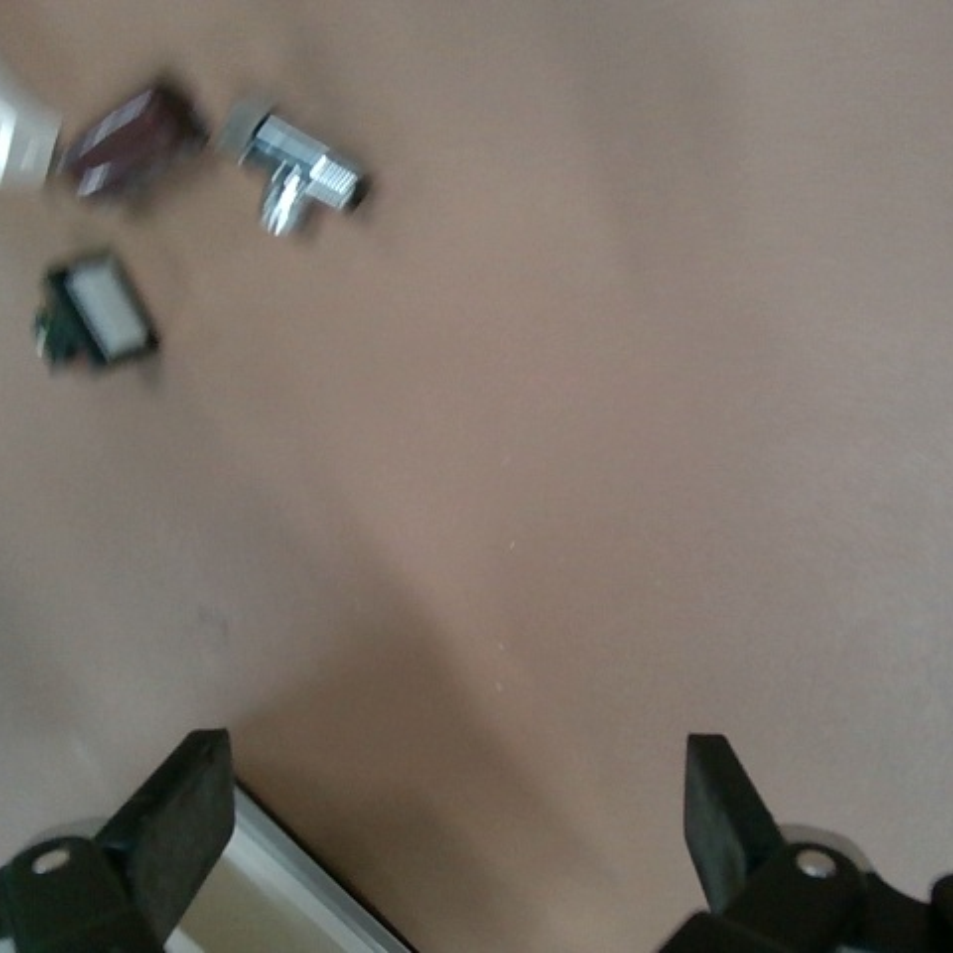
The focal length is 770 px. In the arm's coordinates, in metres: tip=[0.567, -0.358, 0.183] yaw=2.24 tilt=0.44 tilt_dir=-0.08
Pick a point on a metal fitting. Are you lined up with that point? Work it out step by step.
Metal fitting: pixel (294, 169)
Where the gripper would land: (613, 465)
Gap right in the image ≈ -0.126 m
Gap up in the image ≈ 0.119 m
Image right, in the arm's axes = (cos(yaw), sin(yaw)) = (cos(2.24), sin(2.24)) = (-0.620, 0.784)
Image up, in the arm's axes = (-sin(yaw), cos(yaw)) = (-0.784, -0.620)
Move = gap right × image right + gap up × image up = -0.126 × (-0.620, 0.784) + 0.119 × (-0.784, -0.620) = (-0.015, -0.173) m
New position = tip + move = (0.567, -0.358) + (-0.015, -0.173) = (0.552, -0.531) m
Distance to move = √((-0.015)² + (-0.173)²) = 0.174 m
Lined up (within 0.02 m)? 0.174 ≥ 0.02, so no
